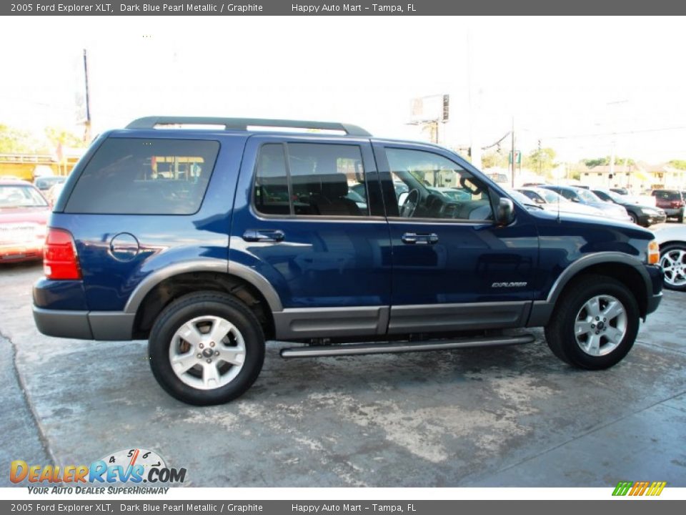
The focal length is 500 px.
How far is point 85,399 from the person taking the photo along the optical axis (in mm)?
3664

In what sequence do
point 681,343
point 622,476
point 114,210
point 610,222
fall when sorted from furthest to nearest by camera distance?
point 681,343 → point 610,222 → point 114,210 → point 622,476

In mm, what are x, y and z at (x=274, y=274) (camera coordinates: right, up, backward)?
(-472, -116, -3488)

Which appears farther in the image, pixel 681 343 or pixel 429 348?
pixel 681 343

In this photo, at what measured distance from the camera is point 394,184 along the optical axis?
380 cm

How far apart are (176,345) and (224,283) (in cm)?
52

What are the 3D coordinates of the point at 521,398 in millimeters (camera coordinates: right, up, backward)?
(1326, -1050, -3756)

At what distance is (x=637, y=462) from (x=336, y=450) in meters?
1.75

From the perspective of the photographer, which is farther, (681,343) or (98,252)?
(681,343)

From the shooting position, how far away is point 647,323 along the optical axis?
19.0 feet

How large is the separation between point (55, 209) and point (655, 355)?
5.14 m

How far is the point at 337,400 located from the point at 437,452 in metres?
0.94

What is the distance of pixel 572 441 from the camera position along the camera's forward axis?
3137 millimetres

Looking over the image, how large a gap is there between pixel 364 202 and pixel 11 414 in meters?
2.83

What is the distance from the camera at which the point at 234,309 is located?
3451 mm

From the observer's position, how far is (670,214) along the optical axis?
77.2ft

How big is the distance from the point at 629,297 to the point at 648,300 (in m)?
0.25

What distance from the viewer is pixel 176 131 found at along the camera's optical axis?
3506 mm

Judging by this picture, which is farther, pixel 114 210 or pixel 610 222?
pixel 610 222

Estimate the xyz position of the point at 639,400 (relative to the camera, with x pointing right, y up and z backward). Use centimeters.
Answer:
(219, -106, -374)

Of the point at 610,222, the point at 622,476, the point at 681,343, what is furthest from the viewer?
the point at 681,343

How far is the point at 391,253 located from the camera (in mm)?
3654

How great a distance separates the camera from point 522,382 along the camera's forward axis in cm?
407
